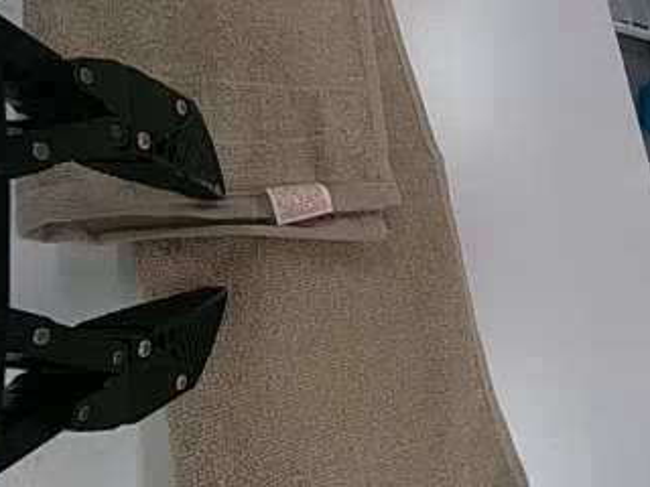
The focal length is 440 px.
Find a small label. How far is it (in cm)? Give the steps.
Pixel: (301, 201)
Edge pixels: (274, 207), (327, 194)
Apparent size = sqrt((327 - 274)^2 + (207 - 194)^2) = 55 px
True size ≈ 2.9 cm
Depth = focal length * true size / apparent size = 440 * 2.9 / 55 = 23.2 cm
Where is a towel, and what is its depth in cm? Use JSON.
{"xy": [271, 61], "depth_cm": 23.6}
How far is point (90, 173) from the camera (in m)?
0.191
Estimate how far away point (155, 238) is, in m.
0.195
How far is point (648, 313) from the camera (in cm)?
31.9
